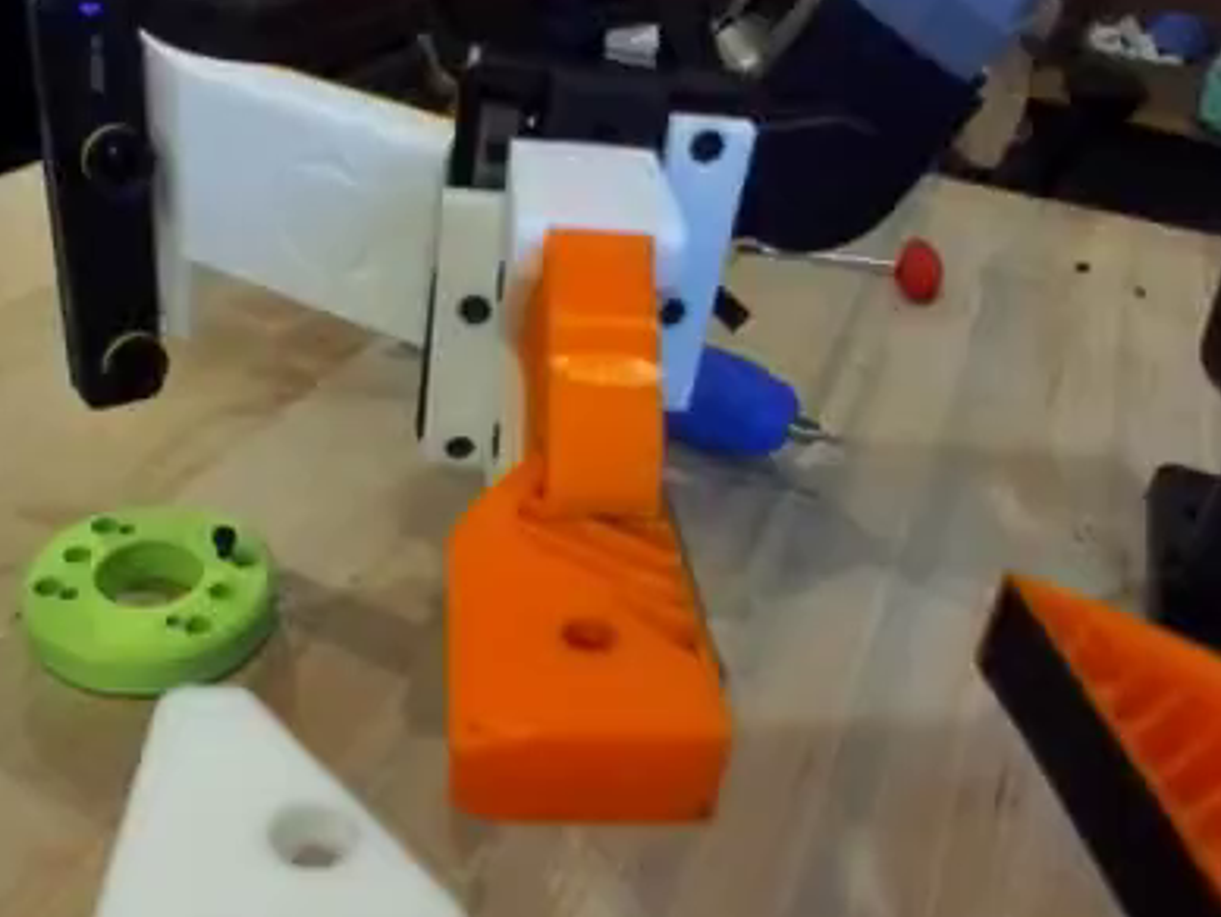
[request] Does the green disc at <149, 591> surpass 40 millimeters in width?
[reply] Yes
